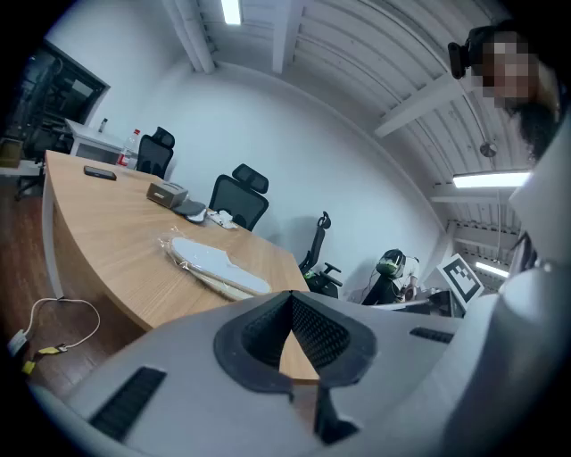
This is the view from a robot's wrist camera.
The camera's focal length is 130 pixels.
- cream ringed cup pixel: no cream ringed cup in view
